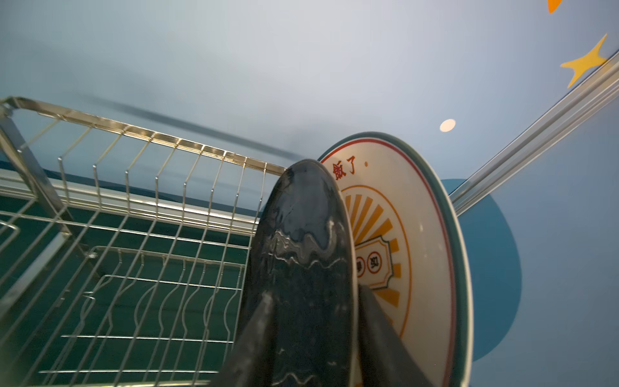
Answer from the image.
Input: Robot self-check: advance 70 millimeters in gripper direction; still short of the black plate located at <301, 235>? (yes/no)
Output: no
